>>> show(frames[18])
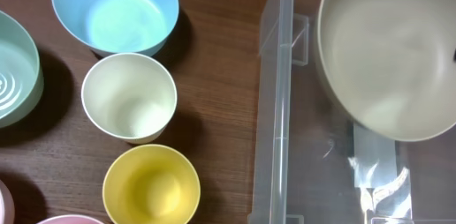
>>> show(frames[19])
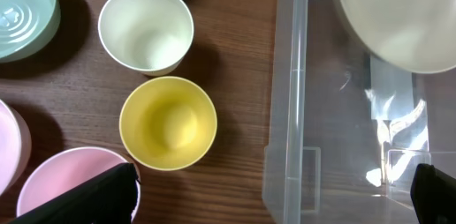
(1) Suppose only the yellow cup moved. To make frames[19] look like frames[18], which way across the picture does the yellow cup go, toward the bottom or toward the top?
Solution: Toward the bottom.
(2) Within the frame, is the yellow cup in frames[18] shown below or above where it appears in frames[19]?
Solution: Below.
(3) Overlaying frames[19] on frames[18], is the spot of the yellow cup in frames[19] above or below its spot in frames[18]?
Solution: Above.
